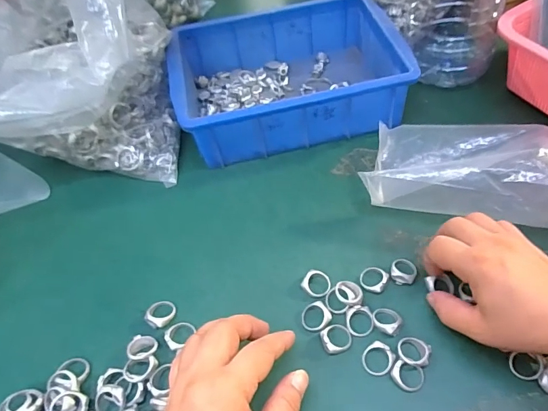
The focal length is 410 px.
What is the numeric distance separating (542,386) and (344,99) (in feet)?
0.96

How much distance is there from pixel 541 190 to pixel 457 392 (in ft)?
0.56

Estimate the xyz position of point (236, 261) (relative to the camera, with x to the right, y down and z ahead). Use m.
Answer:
(-0.033, 0.051, 0.371)

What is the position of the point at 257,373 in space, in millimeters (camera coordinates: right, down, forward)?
(-10, 102, 246)

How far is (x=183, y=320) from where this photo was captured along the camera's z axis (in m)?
0.35

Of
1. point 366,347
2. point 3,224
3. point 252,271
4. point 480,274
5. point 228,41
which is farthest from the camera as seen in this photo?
point 228,41

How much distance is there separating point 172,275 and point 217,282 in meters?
0.04

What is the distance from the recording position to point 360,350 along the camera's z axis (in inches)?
12.13

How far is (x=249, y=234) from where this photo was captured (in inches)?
15.30

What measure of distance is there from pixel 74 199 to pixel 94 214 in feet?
0.09

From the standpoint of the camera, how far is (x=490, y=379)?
28.5 cm

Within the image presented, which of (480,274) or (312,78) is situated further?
(312,78)

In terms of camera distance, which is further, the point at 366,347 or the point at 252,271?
the point at 252,271

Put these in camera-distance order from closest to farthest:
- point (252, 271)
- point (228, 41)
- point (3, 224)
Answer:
point (252, 271) < point (3, 224) < point (228, 41)

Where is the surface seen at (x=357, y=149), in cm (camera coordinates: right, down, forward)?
(9.1, -6.1, 43.9)

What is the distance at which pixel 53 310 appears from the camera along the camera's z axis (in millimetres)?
367

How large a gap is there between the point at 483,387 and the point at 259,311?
0.591 ft

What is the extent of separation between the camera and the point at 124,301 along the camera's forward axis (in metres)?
0.37

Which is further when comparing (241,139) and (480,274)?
(241,139)

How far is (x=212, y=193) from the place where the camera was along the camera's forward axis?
42.9 centimetres

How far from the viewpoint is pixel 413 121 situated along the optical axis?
0.45 m

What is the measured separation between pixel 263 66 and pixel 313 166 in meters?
0.17

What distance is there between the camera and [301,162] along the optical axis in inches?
17.34
